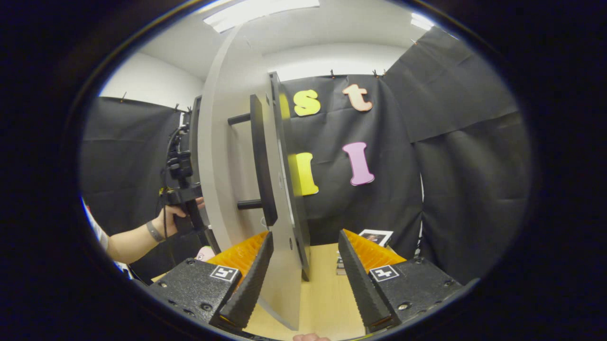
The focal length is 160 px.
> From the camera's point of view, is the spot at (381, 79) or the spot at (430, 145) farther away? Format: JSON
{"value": "spot at (381, 79)"}
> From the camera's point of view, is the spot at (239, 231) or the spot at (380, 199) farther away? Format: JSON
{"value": "spot at (380, 199)"}
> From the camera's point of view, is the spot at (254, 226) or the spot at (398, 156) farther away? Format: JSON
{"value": "spot at (398, 156)"}
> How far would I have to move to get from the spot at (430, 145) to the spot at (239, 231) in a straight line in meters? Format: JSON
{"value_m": 0.924}
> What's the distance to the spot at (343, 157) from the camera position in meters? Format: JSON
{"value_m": 0.818}
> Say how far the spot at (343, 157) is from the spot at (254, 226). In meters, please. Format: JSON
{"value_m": 0.740}
